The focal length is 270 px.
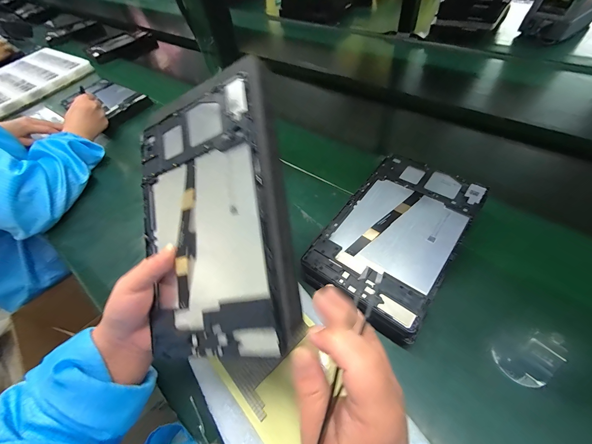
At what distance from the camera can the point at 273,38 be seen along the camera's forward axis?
1.201 metres

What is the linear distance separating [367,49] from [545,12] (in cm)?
73.0

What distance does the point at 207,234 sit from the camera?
0.244 metres

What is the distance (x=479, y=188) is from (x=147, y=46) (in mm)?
1292

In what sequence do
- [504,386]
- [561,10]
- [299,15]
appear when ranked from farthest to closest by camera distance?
[299,15] → [561,10] → [504,386]

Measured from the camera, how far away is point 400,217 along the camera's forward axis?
1.175 ft

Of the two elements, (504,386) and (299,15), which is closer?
(504,386)

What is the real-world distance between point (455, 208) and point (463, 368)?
19.2 cm

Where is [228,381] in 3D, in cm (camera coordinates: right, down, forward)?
(-7.7, 18.1, 30.1)

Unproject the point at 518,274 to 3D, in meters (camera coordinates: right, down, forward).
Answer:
(0.306, 0.072, 0.363)

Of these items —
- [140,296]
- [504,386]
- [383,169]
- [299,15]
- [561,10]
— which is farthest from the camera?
[299,15]

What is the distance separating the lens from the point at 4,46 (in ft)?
3.165

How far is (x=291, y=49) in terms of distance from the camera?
1.198 metres

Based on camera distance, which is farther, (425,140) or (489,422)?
(425,140)

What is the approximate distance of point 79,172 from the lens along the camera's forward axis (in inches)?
20.70

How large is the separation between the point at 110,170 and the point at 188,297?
475 millimetres

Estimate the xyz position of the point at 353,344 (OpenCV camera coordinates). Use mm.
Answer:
(33, 70, 151)

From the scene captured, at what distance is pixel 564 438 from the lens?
0.252 meters

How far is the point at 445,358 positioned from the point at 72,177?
2.241 feet

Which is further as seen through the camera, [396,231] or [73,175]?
[73,175]

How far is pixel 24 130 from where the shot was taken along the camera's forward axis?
24.65 inches

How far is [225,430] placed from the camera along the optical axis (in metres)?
0.281

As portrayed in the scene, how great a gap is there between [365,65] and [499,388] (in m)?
1.429
